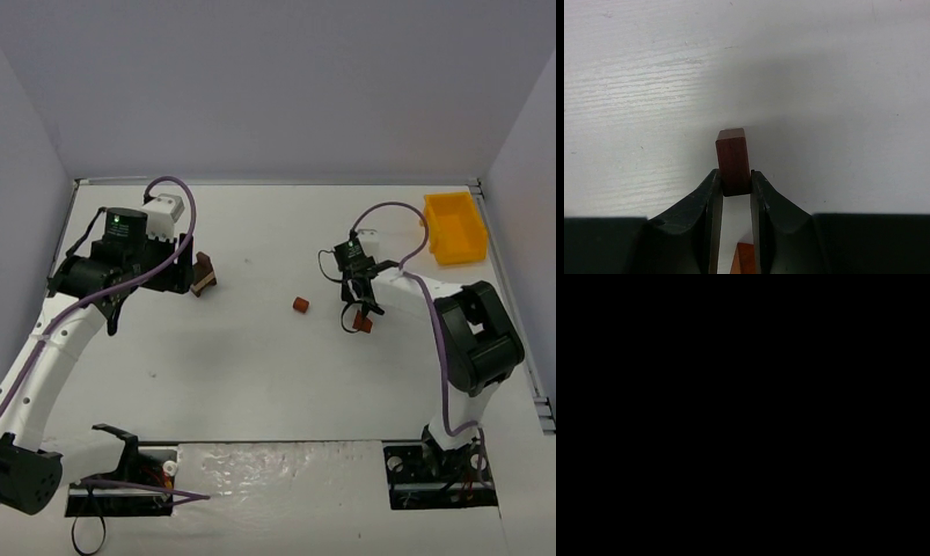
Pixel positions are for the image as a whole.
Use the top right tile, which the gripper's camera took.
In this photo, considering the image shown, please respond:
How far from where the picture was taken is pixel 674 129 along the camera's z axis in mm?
151

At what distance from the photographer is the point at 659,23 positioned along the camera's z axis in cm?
13.9

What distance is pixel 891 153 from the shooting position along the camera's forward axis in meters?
0.170

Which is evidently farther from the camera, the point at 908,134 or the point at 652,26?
the point at 908,134

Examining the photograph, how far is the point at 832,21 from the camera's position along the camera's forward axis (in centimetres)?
15.0

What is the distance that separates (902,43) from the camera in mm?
157

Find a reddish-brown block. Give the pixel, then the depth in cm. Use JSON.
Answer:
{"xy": [732, 155], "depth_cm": 13.1}

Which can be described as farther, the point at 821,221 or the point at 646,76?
the point at 646,76

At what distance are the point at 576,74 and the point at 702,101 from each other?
0.072m

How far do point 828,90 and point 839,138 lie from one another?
1.24 inches

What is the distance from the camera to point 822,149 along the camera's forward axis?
16.4cm

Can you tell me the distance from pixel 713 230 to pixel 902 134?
0.143 meters

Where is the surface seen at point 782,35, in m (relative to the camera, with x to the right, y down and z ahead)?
(0.020, -0.059, 0.148)

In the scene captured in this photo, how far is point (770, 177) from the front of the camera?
164 millimetres

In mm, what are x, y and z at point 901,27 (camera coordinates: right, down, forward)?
(92, -65, 155)

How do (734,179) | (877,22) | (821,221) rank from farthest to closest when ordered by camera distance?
(877,22) → (734,179) → (821,221)

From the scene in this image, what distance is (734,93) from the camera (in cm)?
15.1

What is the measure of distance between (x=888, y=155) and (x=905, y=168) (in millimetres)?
17

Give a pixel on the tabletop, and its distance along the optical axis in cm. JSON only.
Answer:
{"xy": [629, 83], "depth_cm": 14.3}
